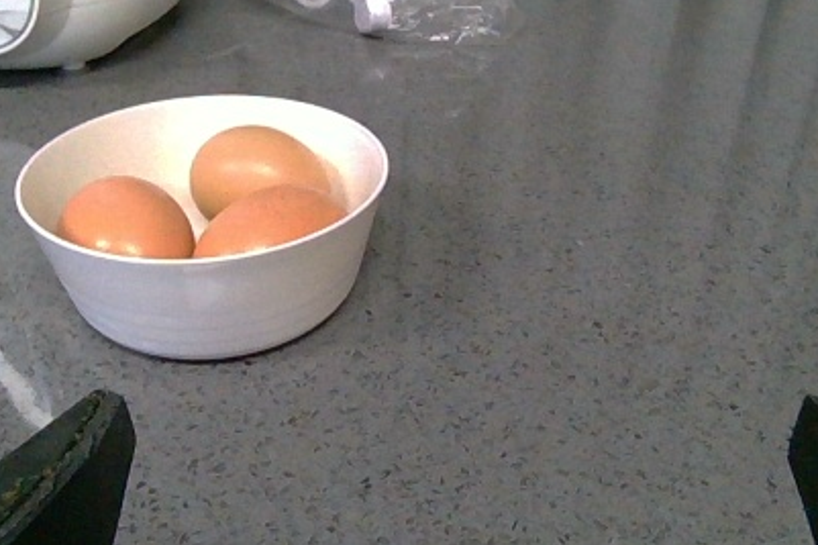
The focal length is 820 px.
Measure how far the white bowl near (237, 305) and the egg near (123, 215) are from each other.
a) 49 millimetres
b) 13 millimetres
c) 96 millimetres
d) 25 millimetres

a) 49 millimetres

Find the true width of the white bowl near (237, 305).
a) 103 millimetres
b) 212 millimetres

a) 103 millimetres

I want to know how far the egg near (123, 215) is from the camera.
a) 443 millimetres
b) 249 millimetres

b) 249 millimetres

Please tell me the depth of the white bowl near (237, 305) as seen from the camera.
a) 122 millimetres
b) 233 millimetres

b) 233 millimetres

